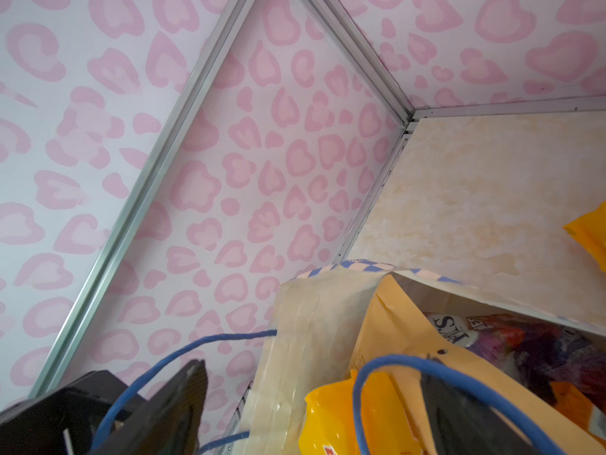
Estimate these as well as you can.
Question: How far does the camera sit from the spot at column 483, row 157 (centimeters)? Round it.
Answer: The spot at column 483, row 157 sits about 41 cm away.

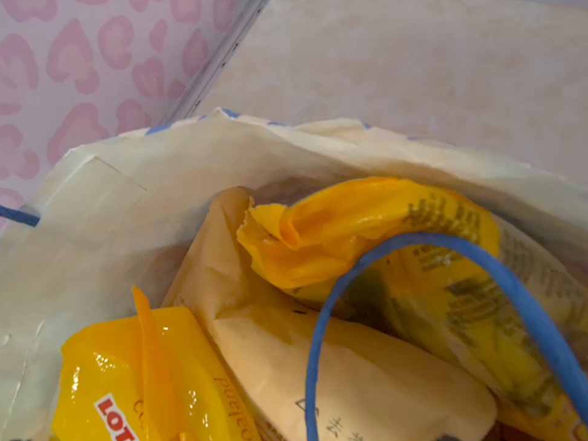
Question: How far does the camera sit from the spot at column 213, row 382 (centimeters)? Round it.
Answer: The spot at column 213, row 382 sits about 17 cm away.

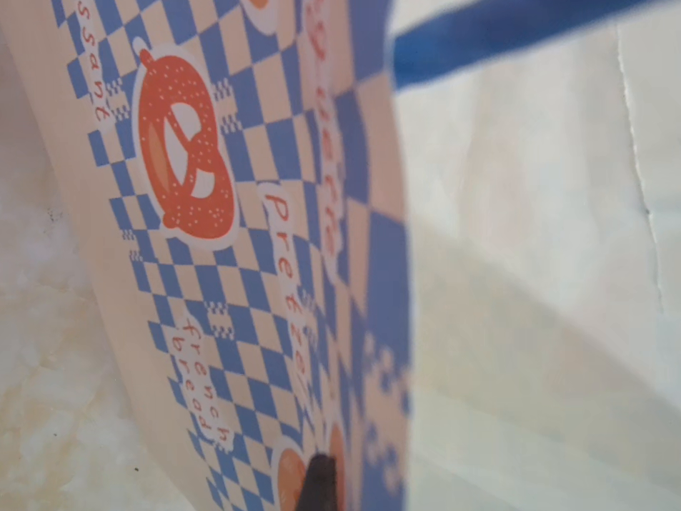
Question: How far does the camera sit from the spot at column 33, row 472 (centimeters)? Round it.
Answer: The spot at column 33, row 472 sits about 30 cm away.

